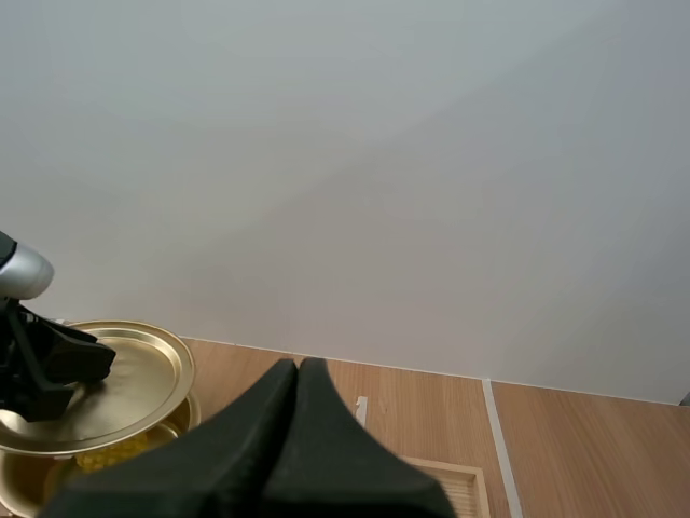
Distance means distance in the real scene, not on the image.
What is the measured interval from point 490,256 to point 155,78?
38.8 cm

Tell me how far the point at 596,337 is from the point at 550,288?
9.8 centimetres

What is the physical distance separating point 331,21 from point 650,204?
1.152ft

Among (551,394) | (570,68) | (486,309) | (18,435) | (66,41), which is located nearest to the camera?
(18,435)

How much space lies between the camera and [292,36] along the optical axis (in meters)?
0.366

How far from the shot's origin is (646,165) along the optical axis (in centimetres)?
38.9

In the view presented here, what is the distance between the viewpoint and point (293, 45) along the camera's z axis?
0.370 m

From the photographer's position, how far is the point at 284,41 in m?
0.369

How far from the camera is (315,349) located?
574mm

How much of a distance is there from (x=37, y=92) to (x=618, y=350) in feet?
2.345

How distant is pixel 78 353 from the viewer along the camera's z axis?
0.323 metres

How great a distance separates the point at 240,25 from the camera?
36.6cm

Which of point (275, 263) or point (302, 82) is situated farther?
point (275, 263)

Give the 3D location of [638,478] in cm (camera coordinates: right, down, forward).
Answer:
(31.8, 23.5, 45.3)

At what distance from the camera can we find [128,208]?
0.488 metres

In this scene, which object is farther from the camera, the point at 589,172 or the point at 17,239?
the point at 17,239

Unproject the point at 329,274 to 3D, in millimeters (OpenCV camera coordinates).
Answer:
(-22, 13, 503)

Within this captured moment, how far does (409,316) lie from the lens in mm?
523

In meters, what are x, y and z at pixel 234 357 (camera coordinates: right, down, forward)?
(-0.154, 0.128, 0.568)

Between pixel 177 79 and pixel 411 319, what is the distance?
0.370 meters

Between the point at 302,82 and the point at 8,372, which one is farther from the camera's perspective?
the point at 302,82

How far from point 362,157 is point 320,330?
0.243m

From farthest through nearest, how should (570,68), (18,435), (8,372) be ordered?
(570,68) → (18,435) → (8,372)
